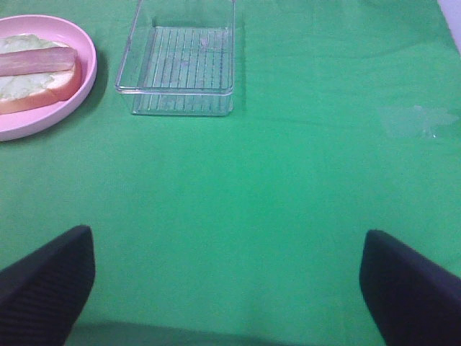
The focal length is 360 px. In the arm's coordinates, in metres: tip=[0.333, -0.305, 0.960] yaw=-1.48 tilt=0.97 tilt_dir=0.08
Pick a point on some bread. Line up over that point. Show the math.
Bread: at (26, 91)
Where the gripper would land: (218, 345)
Gap right in the picture ≈ -0.223 m
Gap up in the picture ≈ 0.259 m
Picture right, in the arm's axes = (cos(yaw), sin(yaw)) = (cos(-1.48), sin(-1.48)) = (0.091, -0.996)
Picture up, in the arm's axes = (-sin(yaw), cos(yaw)) = (0.996, 0.091)
Move = gap right × picture right + gap up × picture up = -0.223 × (0.091, -0.996) + 0.259 × (0.996, 0.091) = (0.238, 0.246) m
Goal = tip + move = (0.333, -0.305) + (0.238, 0.246) = (0.571, -0.059) m
Length of the move = √(0.238² + 0.246²) = 0.342 m
Lined up before the move (within 0.02 m)? 0.342 ≥ 0.02, so no
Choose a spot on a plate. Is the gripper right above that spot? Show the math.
Plate: at (19, 124)
Where the gripper would land: (218, 345)
Gap right in the picture ≈ -0.228 m
Gap up in the picture ≈ 0.228 m
Picture right, in the arm's axes = (cos(yaw), sin(yaw)) = (cos(-1.48), sin(-1.48)) = (0.091, -0.996)
Picture up, in the arm's axes = (-sin(yaw), cos(yaw)) = (0.996, 0.091)
Move = gap right × picture right + gap up × picture up = -0.228 × (0.091, -0.996) + 0.228 × (0.996, 0.091) = (0.206, 0.248) m
Goal = tip + move = (0.333, -0.305) + (0.206, 0.248) = (0.539, -0.057) m
Length of the move = √(0.206² + 0.248²) = 0.322 m
Lined up (within 0.02 m)? 0.322 ≥ 0.02, so no
